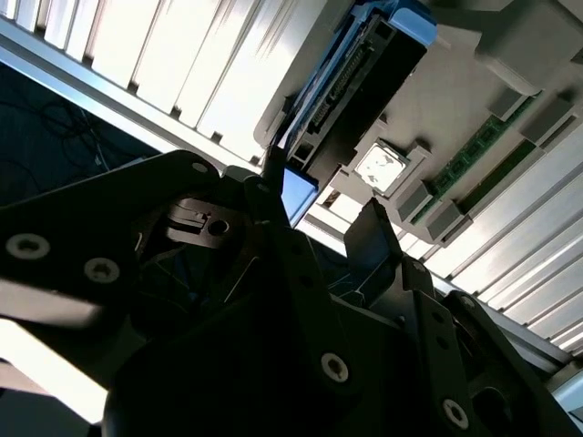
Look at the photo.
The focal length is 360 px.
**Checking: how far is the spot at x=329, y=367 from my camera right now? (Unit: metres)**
Approximately 0.064 metres.

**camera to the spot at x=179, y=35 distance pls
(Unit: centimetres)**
Approximately 27.7 centimetres.

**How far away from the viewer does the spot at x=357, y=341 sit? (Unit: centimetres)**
Approximately 8.3 centimetres.

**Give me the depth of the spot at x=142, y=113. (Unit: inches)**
Approximately 12.3 inches.

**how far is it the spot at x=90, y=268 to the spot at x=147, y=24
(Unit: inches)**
Approximately 10.7 inches.

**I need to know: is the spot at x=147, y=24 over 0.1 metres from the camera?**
Yes.

